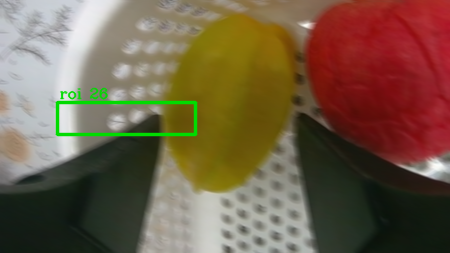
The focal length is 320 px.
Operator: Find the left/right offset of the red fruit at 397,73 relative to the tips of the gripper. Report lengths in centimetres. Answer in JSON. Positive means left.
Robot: {"left_cm": -5.2}
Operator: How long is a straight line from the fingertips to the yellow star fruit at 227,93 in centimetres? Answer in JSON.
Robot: {"result_cm": 2.4}
